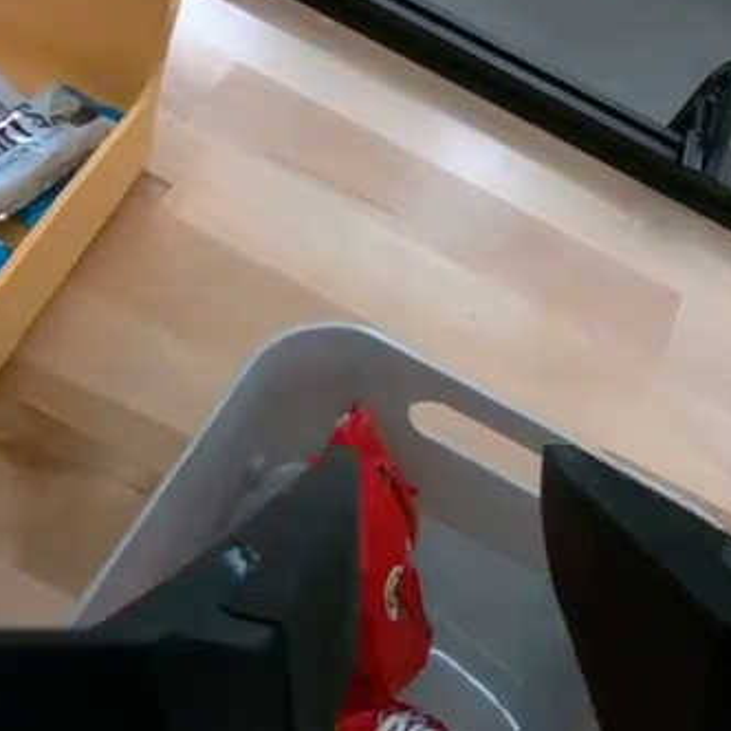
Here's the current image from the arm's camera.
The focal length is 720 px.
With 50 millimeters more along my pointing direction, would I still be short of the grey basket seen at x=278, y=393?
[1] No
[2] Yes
[2] Yes

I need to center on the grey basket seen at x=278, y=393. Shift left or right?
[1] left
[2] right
[1] left

